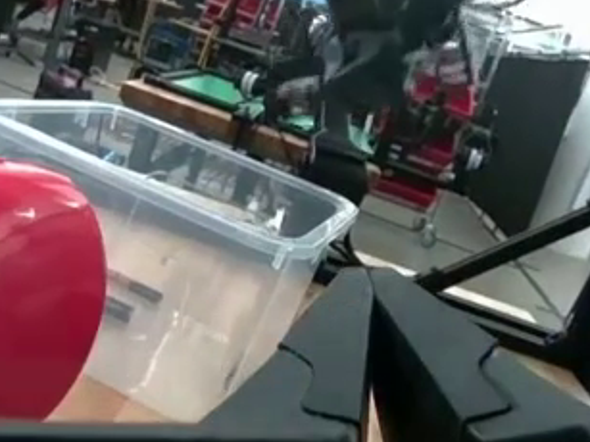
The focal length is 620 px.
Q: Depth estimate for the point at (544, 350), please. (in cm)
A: The point at (544, 350) sits about 76 cm away.
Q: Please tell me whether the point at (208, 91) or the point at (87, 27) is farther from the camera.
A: The more distant is the point at (87, 27).
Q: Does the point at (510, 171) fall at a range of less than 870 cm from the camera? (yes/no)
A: yes
